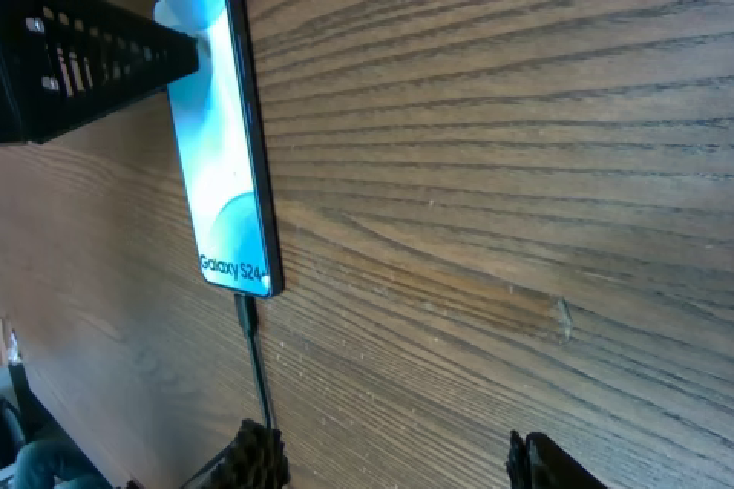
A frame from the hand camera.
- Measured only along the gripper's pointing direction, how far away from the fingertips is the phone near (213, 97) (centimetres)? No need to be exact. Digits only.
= 19
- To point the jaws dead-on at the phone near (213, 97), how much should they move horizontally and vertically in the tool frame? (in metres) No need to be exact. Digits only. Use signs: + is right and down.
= -0.10, -0.05
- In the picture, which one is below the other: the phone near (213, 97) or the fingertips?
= the fingertips
